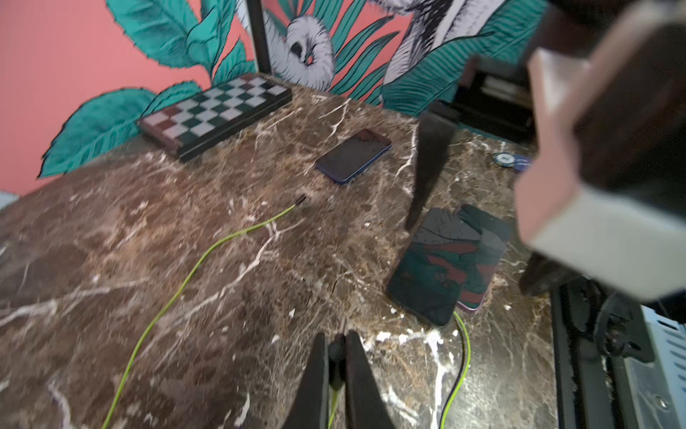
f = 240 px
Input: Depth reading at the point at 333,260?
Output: 30.7 centimetres
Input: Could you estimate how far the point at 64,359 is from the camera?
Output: 22.8 centimetres
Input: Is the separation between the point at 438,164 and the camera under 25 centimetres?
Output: Yes
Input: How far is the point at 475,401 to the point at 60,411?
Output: 36.1 centimetres
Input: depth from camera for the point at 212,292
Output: 27.4 centimetres
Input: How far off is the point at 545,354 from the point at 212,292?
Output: 36.0 centimetres
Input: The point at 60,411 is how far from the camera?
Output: 20.4 centimetres
